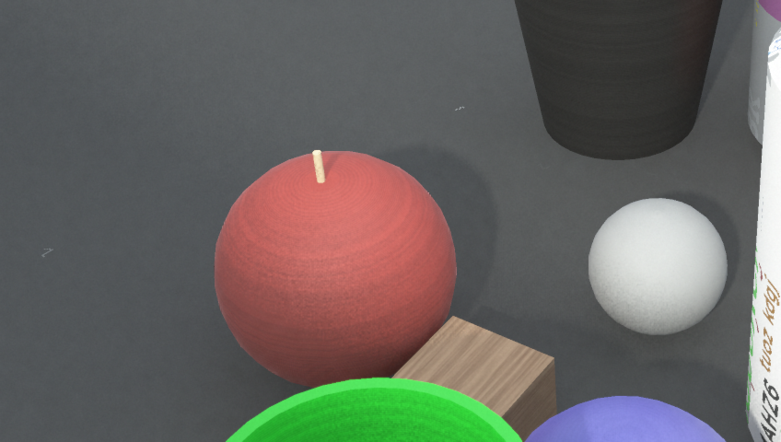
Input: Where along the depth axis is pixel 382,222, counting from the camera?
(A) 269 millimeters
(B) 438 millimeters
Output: B
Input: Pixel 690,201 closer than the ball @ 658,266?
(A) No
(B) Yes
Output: A
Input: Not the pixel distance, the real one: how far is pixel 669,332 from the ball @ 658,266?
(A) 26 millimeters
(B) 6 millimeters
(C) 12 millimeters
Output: A
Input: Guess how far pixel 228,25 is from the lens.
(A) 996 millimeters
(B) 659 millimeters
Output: B
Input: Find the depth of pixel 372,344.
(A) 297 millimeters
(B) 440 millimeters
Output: B
